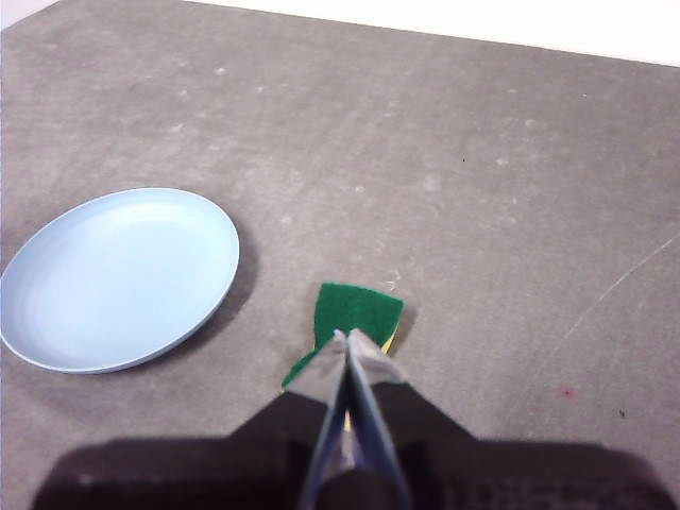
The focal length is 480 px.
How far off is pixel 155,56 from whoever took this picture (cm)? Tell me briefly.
Depth: 71.2cm.
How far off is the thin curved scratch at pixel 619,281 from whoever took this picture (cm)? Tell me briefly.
Depth: 40.9cm.
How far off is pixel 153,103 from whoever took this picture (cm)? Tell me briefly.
Depth: 62.5cm.
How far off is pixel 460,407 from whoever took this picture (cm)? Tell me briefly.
Depth: 34.2cm.
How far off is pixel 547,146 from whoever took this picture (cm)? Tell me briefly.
Depth: 53.5cm.
